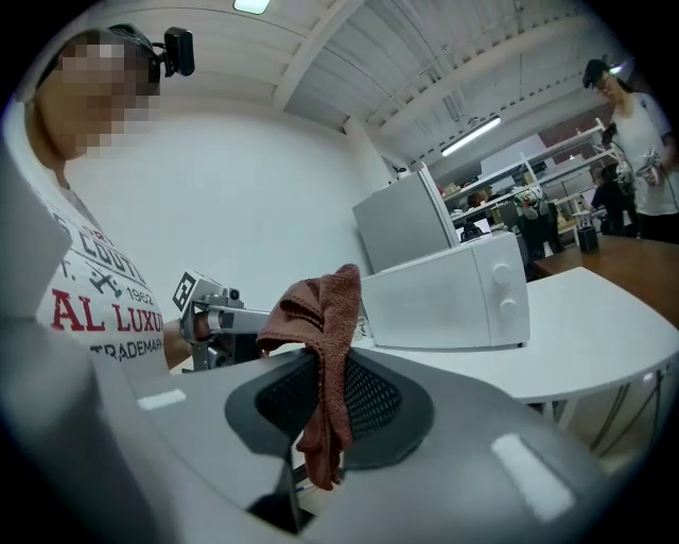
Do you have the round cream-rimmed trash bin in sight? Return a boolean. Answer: false
Where in the image do you see the cloth, and how far from the camera (in inches)? Answer: <324, 362>, 3.4 in
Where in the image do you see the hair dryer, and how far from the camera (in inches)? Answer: no hair dryer in view
